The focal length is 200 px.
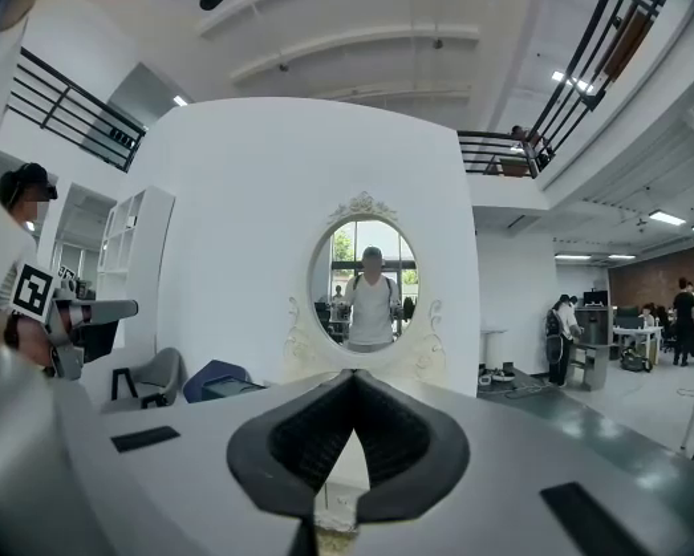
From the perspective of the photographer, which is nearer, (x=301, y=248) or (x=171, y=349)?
(x=301, y=248)

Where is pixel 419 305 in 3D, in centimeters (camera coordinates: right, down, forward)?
(28.2, 10.9, 74.4)

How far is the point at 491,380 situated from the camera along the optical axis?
2.563 m

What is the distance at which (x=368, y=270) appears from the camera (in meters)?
0.833

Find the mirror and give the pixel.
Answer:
(365,281)

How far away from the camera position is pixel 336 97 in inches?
152.39

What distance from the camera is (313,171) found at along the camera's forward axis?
0.930 meters

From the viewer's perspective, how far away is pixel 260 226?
0.958 meters

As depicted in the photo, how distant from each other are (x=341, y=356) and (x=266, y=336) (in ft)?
1.247

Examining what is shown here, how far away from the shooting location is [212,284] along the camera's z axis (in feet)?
3.268

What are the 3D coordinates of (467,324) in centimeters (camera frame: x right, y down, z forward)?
(46.9, 18.4, 70.1)

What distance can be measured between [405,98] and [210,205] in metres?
5.165

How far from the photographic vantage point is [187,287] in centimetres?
104.8

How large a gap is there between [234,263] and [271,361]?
1.748 ft

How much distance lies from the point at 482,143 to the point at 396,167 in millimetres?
2820

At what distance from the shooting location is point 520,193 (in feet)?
6.587

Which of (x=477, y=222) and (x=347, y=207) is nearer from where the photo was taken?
(x=347, y=207)

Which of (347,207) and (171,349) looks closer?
(347,207)
